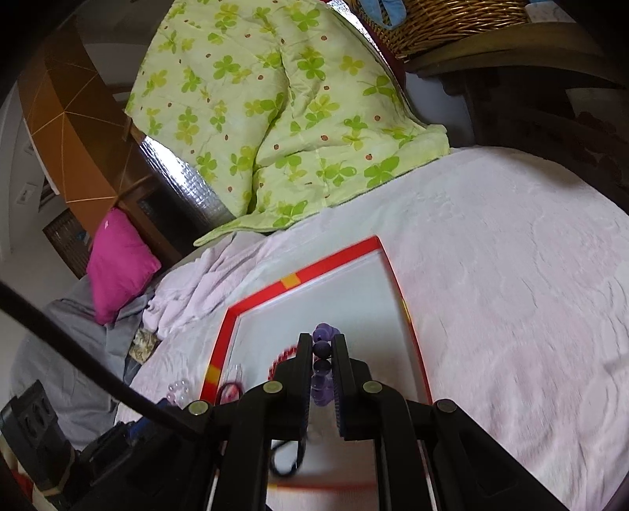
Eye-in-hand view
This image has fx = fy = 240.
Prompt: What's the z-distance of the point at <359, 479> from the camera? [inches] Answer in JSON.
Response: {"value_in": 5.4}

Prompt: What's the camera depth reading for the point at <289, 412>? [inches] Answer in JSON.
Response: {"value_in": 2.9}

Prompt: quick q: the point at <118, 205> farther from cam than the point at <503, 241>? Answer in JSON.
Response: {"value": true}

